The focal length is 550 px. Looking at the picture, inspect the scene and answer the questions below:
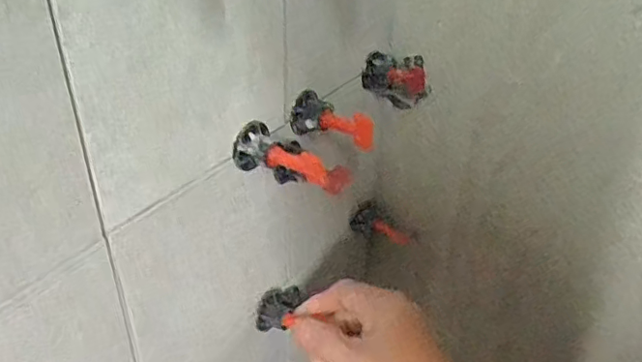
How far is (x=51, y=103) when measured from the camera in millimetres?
230

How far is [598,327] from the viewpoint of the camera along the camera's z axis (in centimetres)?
52.1

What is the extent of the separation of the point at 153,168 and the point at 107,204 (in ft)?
0.102

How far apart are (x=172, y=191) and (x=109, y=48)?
9.2 cm

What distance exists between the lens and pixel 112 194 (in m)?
0.275

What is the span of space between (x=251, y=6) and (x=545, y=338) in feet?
1.459

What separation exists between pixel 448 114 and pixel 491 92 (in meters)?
0.044

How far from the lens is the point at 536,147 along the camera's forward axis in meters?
0.463

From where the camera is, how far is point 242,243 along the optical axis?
1.264 feet

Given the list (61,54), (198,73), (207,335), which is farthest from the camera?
(207,335)

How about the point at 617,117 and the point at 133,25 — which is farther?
the point at 617,117

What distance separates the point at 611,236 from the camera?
18.19 inches

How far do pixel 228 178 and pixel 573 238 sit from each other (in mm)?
316

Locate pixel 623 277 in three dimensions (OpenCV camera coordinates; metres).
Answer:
(0.259, 0.083, 0.476)

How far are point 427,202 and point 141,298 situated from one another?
31.6 cm

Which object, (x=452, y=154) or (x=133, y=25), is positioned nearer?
(x=133, y=25)

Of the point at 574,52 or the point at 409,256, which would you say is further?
the point at 409,256

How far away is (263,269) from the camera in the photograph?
1.376ft

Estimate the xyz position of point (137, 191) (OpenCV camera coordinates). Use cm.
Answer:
(-9.5, 0.5, 28.9)

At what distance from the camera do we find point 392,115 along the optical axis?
520 millimetres

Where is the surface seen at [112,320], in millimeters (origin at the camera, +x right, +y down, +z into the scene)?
(-113, 76, 302)

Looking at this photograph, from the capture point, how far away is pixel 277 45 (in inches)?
13.75

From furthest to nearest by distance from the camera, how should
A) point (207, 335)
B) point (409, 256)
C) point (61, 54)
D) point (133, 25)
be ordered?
point (409, 256) > point (207, 335) > point (133, 25) > point (61, 54)
